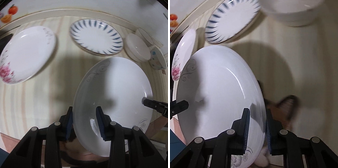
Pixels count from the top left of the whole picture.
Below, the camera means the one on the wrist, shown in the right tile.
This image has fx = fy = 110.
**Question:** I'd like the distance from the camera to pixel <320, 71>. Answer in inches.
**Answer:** Its depth is about 5 in.

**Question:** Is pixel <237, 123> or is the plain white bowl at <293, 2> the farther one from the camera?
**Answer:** My answer is the plain white bowl at <293, 2>.

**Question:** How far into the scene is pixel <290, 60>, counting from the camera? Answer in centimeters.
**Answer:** The depth is 14 cm.

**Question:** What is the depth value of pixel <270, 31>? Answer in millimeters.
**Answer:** It's about 166 mm away.

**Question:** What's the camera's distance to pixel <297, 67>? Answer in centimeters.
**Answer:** It's 14 cm away.

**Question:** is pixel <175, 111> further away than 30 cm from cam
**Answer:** No

